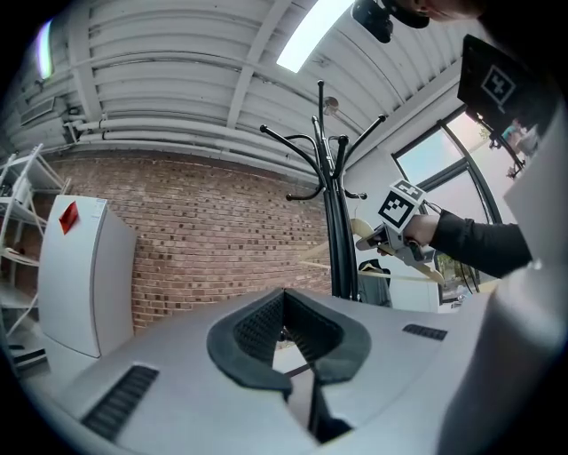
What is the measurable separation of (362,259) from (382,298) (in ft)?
2.099

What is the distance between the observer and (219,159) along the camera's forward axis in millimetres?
1467

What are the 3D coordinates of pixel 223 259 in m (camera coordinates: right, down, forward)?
(-0.558, 0.306, 1.150)

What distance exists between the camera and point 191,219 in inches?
43.62

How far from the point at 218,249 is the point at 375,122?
1322 millimetres

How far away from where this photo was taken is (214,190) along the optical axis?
1312mm

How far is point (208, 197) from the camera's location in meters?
1.255

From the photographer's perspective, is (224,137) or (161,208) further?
(224,137)

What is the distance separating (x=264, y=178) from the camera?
1.709m

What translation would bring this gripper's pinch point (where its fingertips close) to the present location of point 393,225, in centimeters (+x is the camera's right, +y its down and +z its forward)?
(18.7, -5.4, 8.9)

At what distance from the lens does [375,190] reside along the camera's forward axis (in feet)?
5.689

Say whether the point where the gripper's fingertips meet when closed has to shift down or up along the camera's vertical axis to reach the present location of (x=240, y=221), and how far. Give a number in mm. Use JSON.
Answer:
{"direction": "up", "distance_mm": 96}

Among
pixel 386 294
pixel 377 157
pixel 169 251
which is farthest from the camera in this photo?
pixel 377 157

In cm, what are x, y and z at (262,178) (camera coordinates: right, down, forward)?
(-28.4, -62.6, 168.9)

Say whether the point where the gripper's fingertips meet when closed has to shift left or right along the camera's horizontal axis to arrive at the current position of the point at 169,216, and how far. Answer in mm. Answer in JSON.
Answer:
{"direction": "left", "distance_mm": 1054}

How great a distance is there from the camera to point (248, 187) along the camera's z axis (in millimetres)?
1536

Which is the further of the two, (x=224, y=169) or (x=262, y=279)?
(x=224, y=169)

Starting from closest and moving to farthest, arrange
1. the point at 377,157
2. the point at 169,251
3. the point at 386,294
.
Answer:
the point at 169,251 → the point at 386,294 → the point at 377,157

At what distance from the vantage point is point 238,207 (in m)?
1.388

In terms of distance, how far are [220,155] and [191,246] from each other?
1.090 metres

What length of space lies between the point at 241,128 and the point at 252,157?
0.443m

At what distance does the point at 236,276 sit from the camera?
45.42 inches

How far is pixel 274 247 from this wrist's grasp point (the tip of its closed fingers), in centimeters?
135.1

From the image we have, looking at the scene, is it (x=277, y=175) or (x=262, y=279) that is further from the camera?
(x=277, y=175)

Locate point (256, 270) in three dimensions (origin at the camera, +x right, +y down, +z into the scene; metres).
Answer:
(-0.266, 0.442, 1.267)

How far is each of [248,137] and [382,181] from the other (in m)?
1.888

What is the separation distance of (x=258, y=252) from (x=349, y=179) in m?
1.980
